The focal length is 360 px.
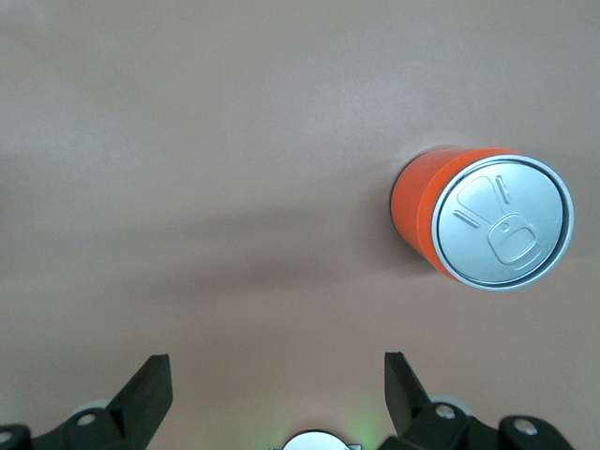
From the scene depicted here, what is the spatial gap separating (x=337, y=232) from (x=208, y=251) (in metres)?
0.235

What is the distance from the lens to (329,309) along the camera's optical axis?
667 millimetres

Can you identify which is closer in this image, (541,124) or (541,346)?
(541,124)

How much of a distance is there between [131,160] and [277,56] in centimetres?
30.5

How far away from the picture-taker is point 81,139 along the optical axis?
62.3 centimetres

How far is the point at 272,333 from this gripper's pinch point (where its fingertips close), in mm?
539

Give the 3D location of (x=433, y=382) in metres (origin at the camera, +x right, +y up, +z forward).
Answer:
(0.250, -0.299, 0.687)

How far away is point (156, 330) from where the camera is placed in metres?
0.691

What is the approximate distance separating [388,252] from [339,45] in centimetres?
35.4

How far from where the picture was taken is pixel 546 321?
653 mm

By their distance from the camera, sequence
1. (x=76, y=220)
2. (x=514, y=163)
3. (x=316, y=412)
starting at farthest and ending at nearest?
1. (x=316, y=412)
2. (x=76, y=220)
3. (x=514, y=163)

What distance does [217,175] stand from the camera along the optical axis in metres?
0.626

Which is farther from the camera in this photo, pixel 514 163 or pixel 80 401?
pixel 80 401

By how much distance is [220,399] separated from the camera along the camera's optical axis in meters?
0.715

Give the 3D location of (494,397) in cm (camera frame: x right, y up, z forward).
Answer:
(36.8, -32.6, 68.7)

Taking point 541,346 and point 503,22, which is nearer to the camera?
point 503,22

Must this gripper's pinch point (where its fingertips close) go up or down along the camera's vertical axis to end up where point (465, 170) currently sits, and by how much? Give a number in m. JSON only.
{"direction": "up", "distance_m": 0.124}

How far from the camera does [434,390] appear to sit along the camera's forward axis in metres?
0.691

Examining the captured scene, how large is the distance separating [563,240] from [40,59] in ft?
2.687

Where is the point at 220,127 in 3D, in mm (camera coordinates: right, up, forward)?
(-137, 166, 610)

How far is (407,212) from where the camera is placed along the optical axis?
510mm

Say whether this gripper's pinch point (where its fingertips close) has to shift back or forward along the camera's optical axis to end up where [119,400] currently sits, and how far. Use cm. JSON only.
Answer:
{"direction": "back", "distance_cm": 4.8}

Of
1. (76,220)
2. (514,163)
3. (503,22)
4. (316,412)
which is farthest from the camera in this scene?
(316,412)

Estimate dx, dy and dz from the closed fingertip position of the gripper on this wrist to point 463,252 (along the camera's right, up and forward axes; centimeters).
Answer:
(20.3, 2.9, 26.7)

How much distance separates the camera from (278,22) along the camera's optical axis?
57.3 cm

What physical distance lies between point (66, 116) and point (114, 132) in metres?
0.088

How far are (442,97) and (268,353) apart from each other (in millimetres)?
550
